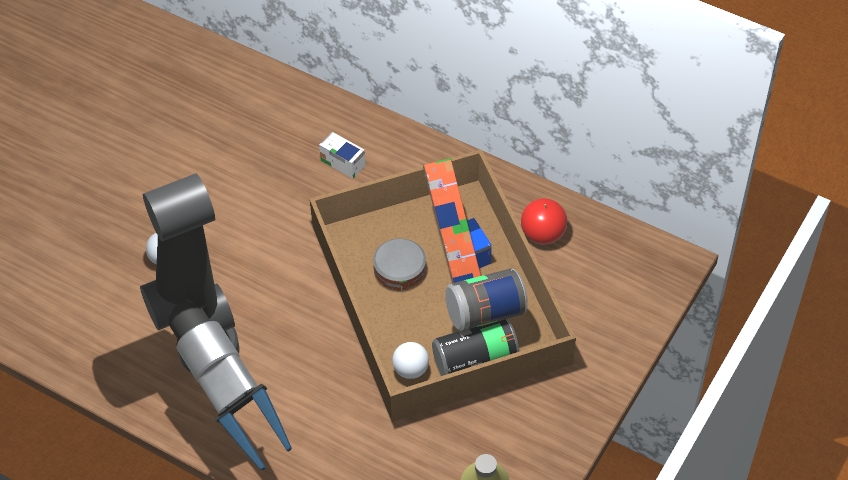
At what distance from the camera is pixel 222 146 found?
2.86 metres

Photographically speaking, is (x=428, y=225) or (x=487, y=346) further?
(x=428, y=225)

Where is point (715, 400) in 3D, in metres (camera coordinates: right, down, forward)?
(0.402, 0.221, 2.283)

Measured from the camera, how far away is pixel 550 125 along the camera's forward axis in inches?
108.57

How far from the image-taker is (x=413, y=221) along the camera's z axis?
9.036 feet

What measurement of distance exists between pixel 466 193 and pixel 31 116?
0.78 metres

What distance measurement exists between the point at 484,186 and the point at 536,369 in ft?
1.21

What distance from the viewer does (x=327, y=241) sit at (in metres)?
2.64

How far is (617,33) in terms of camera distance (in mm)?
2509

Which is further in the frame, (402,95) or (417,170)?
(402,95)

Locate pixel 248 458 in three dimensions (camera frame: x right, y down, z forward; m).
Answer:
(-0.264, 0.329, 2.493)

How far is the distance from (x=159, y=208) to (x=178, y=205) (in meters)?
0.03

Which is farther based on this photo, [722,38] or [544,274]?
[544,274]

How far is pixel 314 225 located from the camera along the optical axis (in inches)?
107.36

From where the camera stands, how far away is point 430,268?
269.6 cm

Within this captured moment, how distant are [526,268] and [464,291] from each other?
0.19m

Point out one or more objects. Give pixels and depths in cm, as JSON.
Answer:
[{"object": "box", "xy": [342, 155], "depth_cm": 278.8}]

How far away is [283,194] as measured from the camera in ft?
9.17
